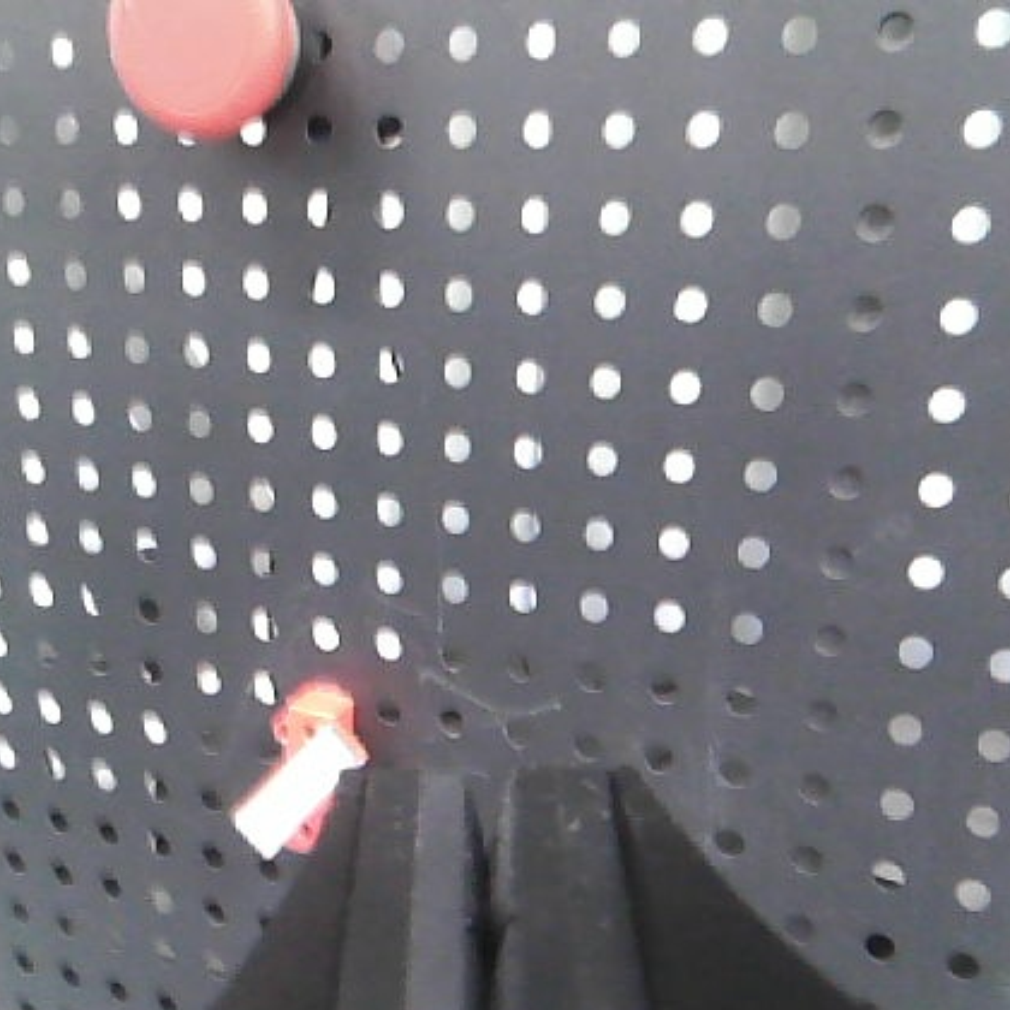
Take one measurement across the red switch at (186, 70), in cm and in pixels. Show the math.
True size ≈ 3.6 cm
Opposite edges: (116, 70), (294, 70)
Size in pixels = 294 − 116 = 178 px
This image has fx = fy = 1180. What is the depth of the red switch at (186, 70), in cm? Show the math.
Depth = focal length × true size / size in pixels = 1180 × 3.6 / 178 = 23.9 cm
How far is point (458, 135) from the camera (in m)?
0.24
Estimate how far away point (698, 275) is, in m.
0.23
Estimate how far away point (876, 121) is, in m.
0.21
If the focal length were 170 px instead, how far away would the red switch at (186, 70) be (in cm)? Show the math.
Depth = focal length × true size / size in pixels = 170 × 3.6 / 178 = 3.4 cm
